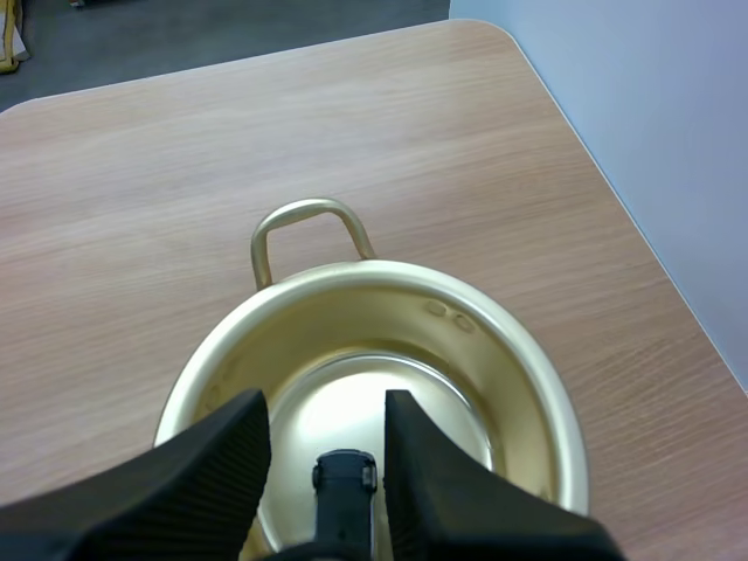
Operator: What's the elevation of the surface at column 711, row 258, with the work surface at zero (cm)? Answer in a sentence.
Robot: The surface at column 711, row 258 is 3.9 centimeters above the work surface.
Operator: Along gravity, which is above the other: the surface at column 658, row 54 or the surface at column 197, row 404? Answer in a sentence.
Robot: Of the surface at column 658, row 54 and the surface at column 197, row 404, the surface at column 658, row 54 is higher.
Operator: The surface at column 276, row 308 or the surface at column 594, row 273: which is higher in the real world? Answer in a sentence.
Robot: The one that's higher is the surface at column 276, row 308.
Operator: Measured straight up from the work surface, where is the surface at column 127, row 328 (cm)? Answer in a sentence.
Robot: Measured up from the work surface, the surface at column 127, row 328 is at 0.0 centimeters.
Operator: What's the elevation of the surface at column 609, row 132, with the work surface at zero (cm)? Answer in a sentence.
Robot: The surface at column 609, row 132 is 3.2 centimeters above the work surface.
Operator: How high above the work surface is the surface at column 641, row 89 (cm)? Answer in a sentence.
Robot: The surface at column 641, row 89 is 7.2 centimeters above the work surface.
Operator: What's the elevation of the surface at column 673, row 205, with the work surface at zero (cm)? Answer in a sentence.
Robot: The surface at column 673, row 205 is 4.0 centimeters above the work surface.
